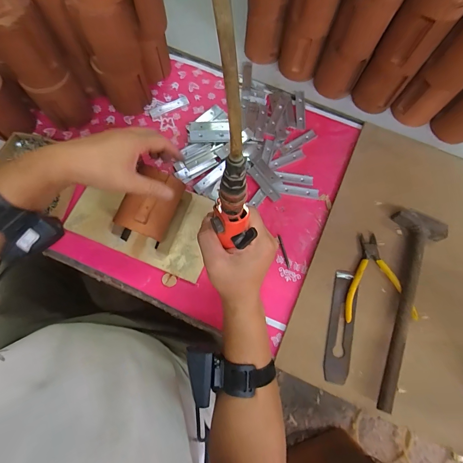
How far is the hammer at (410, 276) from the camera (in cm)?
47.2
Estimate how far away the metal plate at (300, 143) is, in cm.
57.9
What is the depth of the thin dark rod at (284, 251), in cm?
51.3
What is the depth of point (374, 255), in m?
0.479
